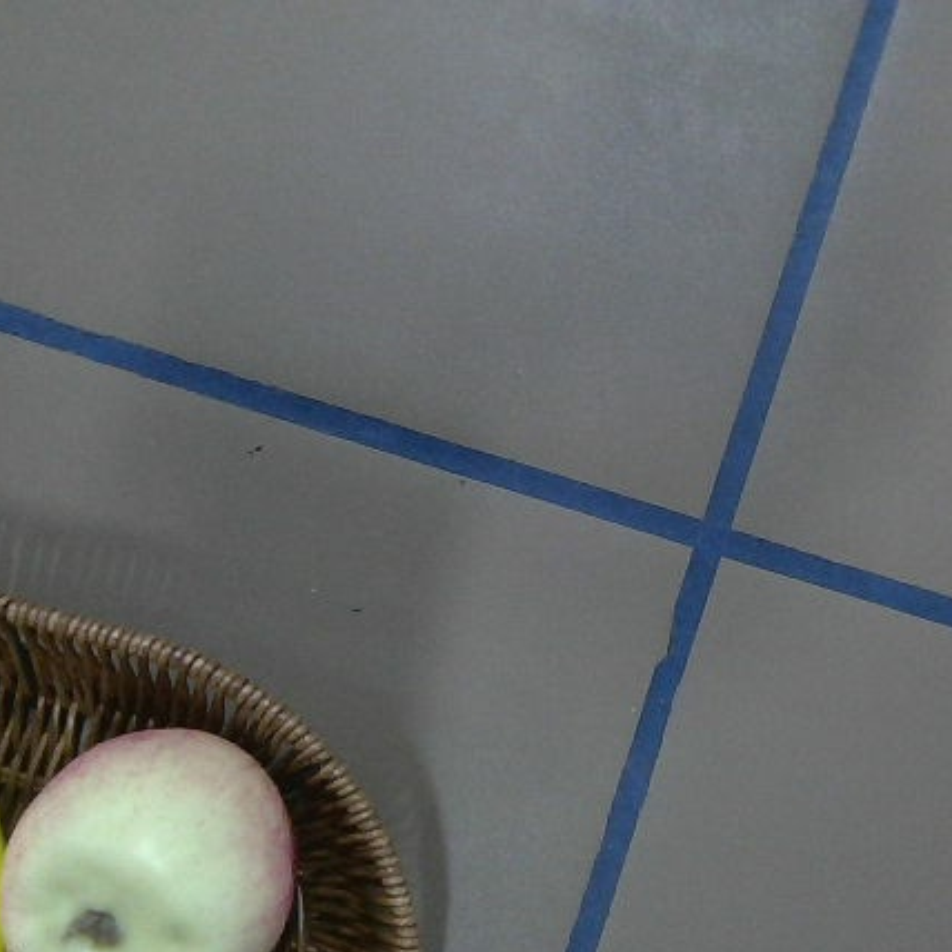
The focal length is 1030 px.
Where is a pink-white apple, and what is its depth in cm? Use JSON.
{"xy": [150, 861], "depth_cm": 27.2}
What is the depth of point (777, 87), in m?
0.349
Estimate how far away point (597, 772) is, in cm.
35.2
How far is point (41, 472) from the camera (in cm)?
34.7
